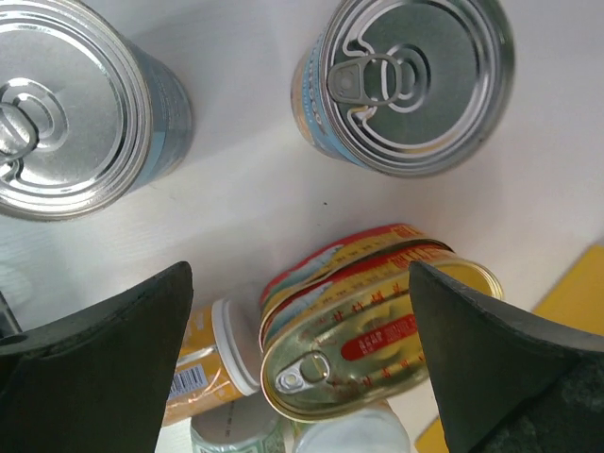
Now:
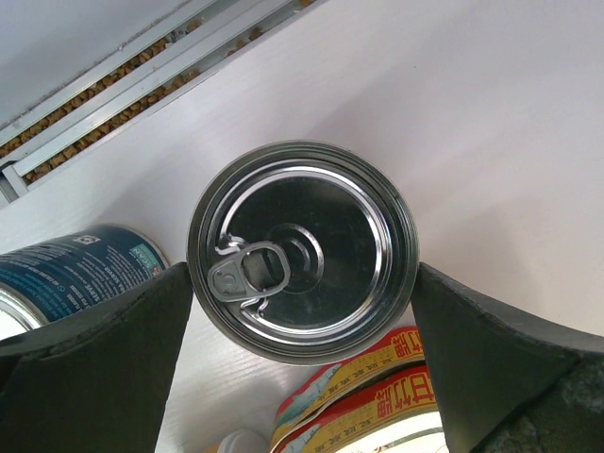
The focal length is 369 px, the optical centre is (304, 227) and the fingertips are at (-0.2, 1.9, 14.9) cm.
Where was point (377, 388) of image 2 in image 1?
[388, 256]
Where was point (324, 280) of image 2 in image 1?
[425, 105]
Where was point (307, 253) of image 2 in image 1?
[418, 76]
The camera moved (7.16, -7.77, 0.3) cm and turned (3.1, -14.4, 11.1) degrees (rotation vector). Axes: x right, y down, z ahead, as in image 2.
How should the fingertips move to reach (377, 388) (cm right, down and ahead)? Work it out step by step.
In image 1: (388, 256)
Lens distortion: small
Corrected for the turn = (388, 256) rotated by (-3.1, 14.4, -11.1) degrees = (501, 252)
Disparity in y = 252 - 388 = -136 px
Pixels from centre = 252 - 227 = 25 px
Depth = (focal length × move down - pixels from centre × move ahead) / disparity = (369 × (-7.77) - 25 × 0.3) / (-136) = (-2867.13 - 7.5) / (-136) = -2874.63 / (-136) = 21.1 cm
Right of the camera = (x - centre x) × depth / focal length = (377 - 304) × 21.1 / 369 = 4.2 cm
Down from the camera = (y - centre y) × depth / focal length = (388 - 227) × 21.1 / 369 = 9.2 cm
Offset = (right, down, depth) - fingertips = (4.2, 9.2, 21.1) - (-0.2, 1.9, 14.9) = (4.4, 7.3, 6.2) cm
Between the fingers? no
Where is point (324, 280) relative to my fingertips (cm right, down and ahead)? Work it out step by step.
In image 1: (425, 105)
Lens distortion: small
Corrected for the turn = (425, 105) rotated by (-3.1, 14.4, -11.1) degrees = (507, 82)
Disparity in y = 82 - 280 = -198 px
Pixels from centre = 82 - 227 = -145 px
Depth = (focal length × move down - pixels from centre × move ahead) / disparity = (369 × (-7.77) - (-145) × 0.3) / (-198) = (-2867.13 - (-43.5)) / (-198) = -2823.63 / (-198) = 14.3 cm
Right of the camera = (x - centre x) × depth / focal length = (324 - 304) × 14.3 / 369 = 0.8 cm
Down from the camera = (y - centre y) × depth / focal length = (280 - 227) × 14.3 / 369 = 2.1 cm
Offset = (right, down, depth) - fingertips = (0.8, 2.1, 14.3) - (-0.2, 1.9, 14.9) = (1.0, 0.2, -0.6) cm
Between the fingers? yes
